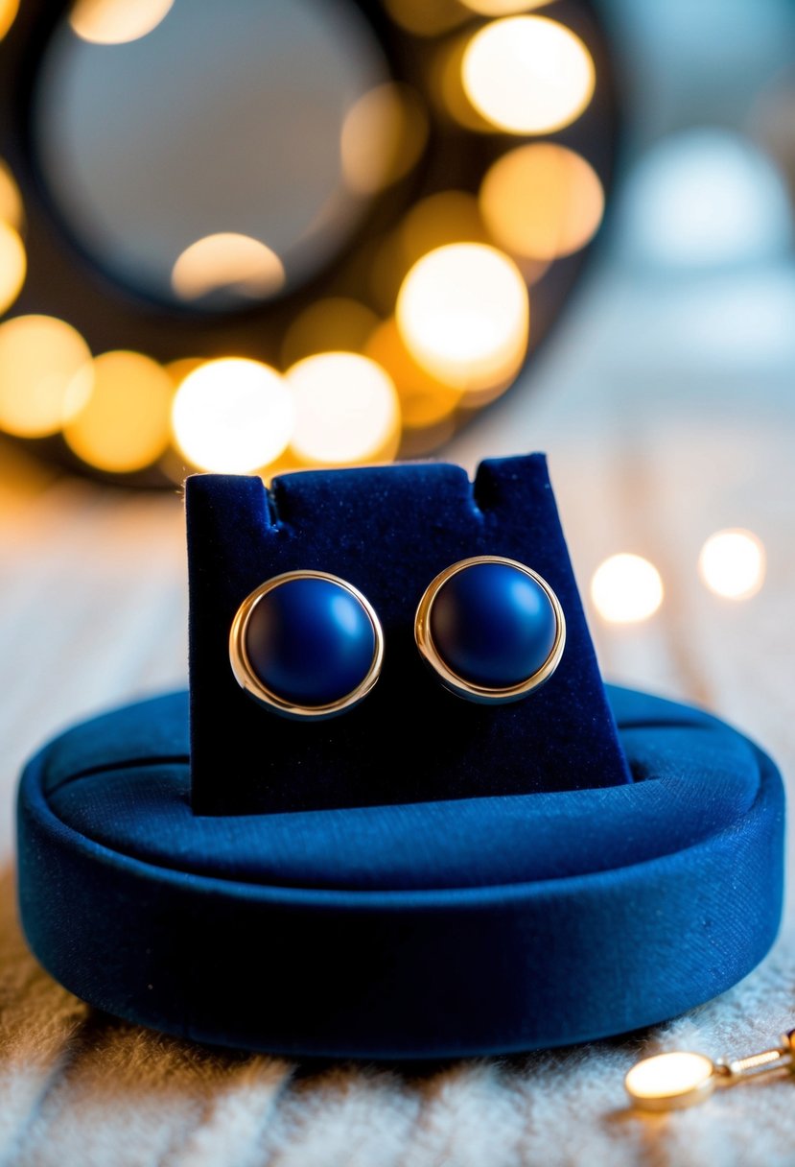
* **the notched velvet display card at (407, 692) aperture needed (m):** 0.05
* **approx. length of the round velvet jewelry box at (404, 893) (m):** 0.07
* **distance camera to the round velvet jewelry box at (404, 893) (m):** 0.17
